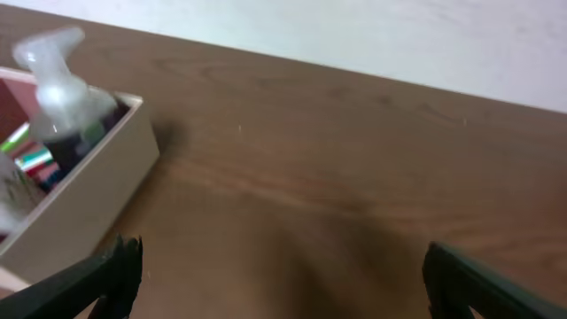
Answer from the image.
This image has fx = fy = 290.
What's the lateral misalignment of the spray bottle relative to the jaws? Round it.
Left 19 cm.

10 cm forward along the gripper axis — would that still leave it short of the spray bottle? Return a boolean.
True

